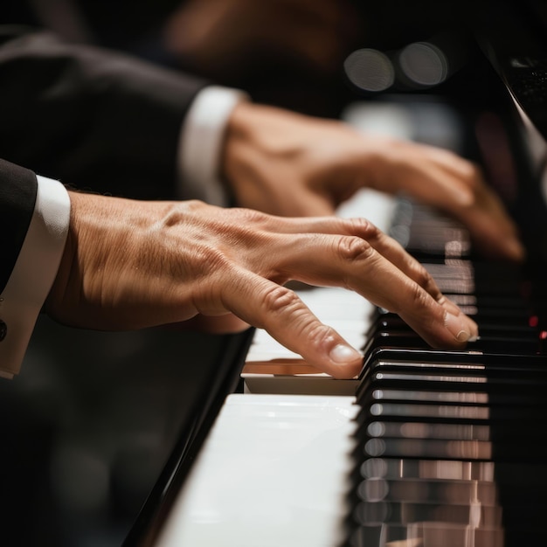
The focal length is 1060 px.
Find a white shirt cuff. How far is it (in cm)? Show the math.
Pixel: (205, 144)
Edges: (197, 198), (216, 86)
Size in the image = √((216 - 197)² + (198 - 86)²) = 114 px
True size ≈ 6.5 cm
Depth = focal length × true size / size in the image = 1060 × 6.5 / 114 = 60.4 cm
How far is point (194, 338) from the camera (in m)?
0.586
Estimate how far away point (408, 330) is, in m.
0.374
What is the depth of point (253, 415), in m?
0.326
